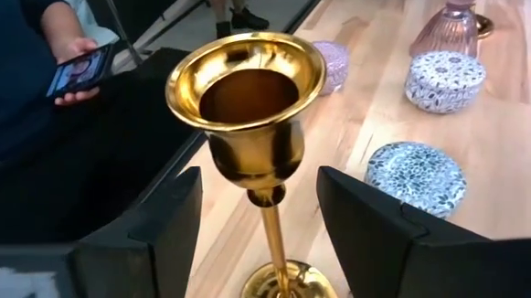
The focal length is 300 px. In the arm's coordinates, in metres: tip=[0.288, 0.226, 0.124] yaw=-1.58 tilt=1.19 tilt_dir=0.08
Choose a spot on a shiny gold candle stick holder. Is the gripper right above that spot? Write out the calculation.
Shiny gold candle stick holder: pixel (249, 106)
Where the gripper would land: below the image
Error right in the image ≈ -0.001 m
Error up in the image ≈ 0.008 m
Image right, in the arm's axes = (cos(yaw), sin(yaw)) = (cos(-1.58), sin(-1.58)) = (-0.009, -1.000)
Image up, in the arm's axes = (-sin(yaw), cos(yaw)) = (1.000, -0.009)
Move = error right * image right + error up * image up = -0.001 * (-0.009, -1.000) + 0.008 * (1.000, -0.009) = (0.008, 0.001) m
Goal = tip + move = (0.288, 0.226) + (0.008, 0.001) = (0.296, 0.227) m
Length of the move = sqrt(0.008^2 + 0.001^2) = 0.008 m
Lined up (within 0.02 m)? 0.008 < 0.02, so yes
